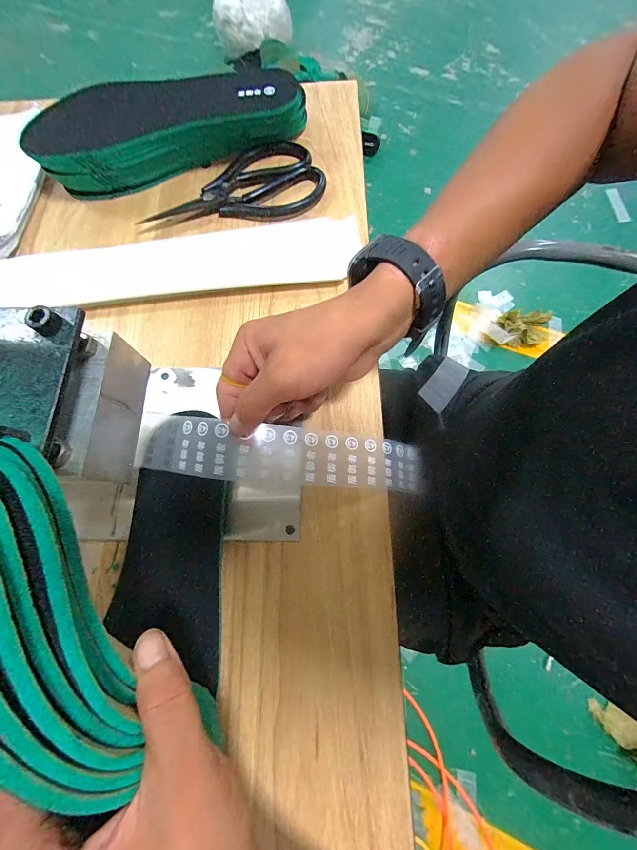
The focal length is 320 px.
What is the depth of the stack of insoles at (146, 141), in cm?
32.5
